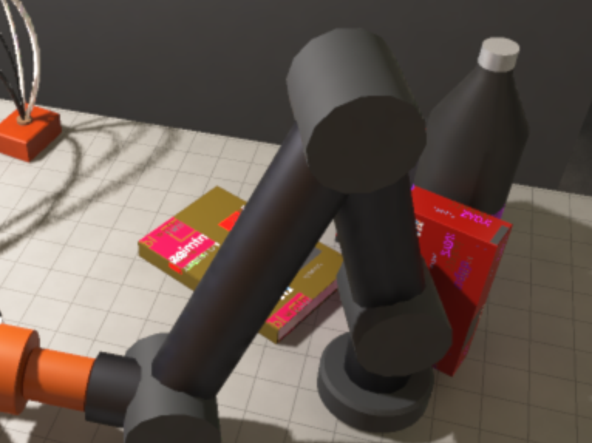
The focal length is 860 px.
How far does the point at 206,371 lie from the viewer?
2.288 feet

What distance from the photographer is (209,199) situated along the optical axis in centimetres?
104.2

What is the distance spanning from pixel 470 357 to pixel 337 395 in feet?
0.563

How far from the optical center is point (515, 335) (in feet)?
3.114

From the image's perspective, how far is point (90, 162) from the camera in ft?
3.667

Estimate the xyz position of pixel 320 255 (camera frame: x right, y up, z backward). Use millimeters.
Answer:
(27, -39, -984)

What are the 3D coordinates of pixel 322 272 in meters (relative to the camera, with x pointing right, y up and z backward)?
(0.028, -0.057, -0.963)

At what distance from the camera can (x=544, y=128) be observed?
4.680 feet

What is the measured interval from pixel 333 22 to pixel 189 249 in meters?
0.552

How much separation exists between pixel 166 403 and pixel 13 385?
0.135 m

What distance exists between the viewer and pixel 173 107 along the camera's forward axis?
1.525m

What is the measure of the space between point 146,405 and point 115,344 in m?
0.198

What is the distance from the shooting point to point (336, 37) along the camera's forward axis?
2.109 ft

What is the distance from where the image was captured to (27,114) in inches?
43.67

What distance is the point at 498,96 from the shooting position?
2.572ft

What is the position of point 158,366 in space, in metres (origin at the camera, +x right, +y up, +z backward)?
(-0.116, -0.123, -0.714)
